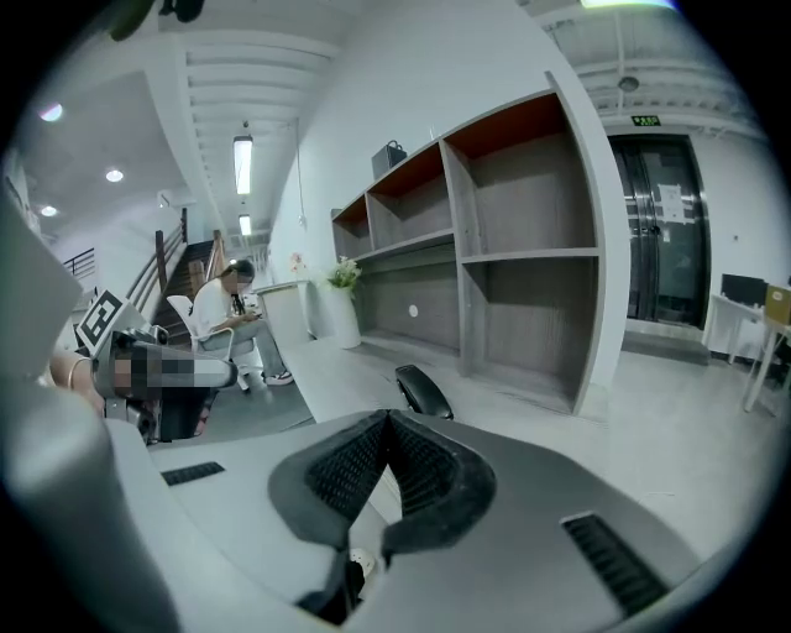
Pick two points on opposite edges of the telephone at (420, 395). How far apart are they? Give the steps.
Physical size ≈ 5.6 cm
Opposite edges: (408, 404), (436, 385)
Size in the image = √((436 - 408)² + (404 - 385)²) = 34 px
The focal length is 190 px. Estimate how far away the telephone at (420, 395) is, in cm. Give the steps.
Distance from the camera = focal length × physical size / size in the image = 190 × 5.6 / 34 = 31.3 cm
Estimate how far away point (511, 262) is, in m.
0.386
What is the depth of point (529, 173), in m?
0.286
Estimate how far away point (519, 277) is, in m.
0.380
